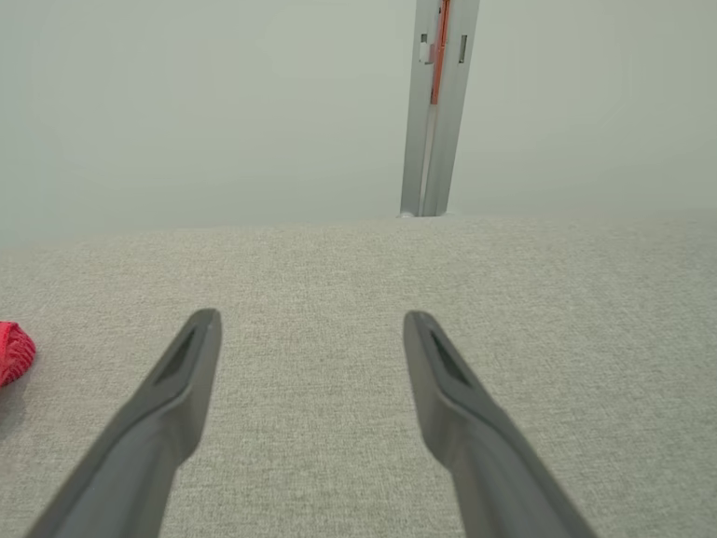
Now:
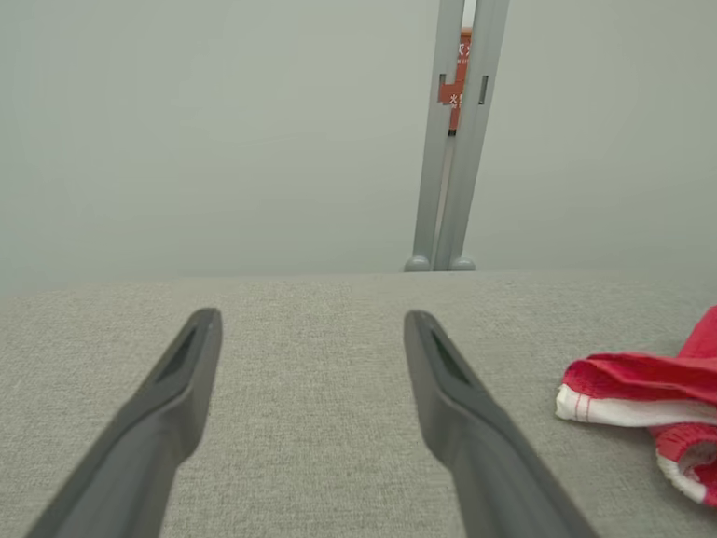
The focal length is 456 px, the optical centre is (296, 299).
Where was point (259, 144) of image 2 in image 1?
[252, 104]
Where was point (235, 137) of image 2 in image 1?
[228, 98]
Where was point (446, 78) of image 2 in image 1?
[427, 38]
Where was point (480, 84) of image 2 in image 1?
[460, 43]
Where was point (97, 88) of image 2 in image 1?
[96, 53]
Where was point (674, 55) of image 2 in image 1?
[646, 8]
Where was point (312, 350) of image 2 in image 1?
[297, 273]
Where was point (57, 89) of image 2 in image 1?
[59, 56]
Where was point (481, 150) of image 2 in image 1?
[463, 105]
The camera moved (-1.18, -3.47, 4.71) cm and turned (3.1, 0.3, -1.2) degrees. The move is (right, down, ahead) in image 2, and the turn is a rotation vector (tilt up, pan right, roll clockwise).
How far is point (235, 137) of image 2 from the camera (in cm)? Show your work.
In image 1: (228, 98)
Lens distortion: small
Without the rotation = (228, 98) rotated by (-3.1, -0.3, 1.2) degrees = (231, 125)
Disparity in y = 125 - 137 = -12 px
Pixels from centre = 125 - 299 = -174 px
Depth = (focal length · move down - pixels from centre · move ahead) / disparity = (456 · (-3.47) - (-174) · 4.71) / (-12) = (-1582.32 - (-819.54)) / (-12) = -762.78 / (-12) = 63.6 cm
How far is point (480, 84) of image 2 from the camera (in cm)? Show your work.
In image 1: (460, 43)
Lens distortion: small
Without the rotation = (460, 43) rotated by (-3.1, -0.3, 1.2) degrees = (458, 78)
Disparity in x = 458 - 480 = -22 px
Pixels from centre = 458 - 296 = 162 px
Depth = (focal length · move right - pixels from centre · move ahead) / disparity = (456 · (-1.18) - 162 · 4.71) / (-22) = (-538.08 - 763.02) / (-22) = -1301.1 / (-22) = 59.1 cm
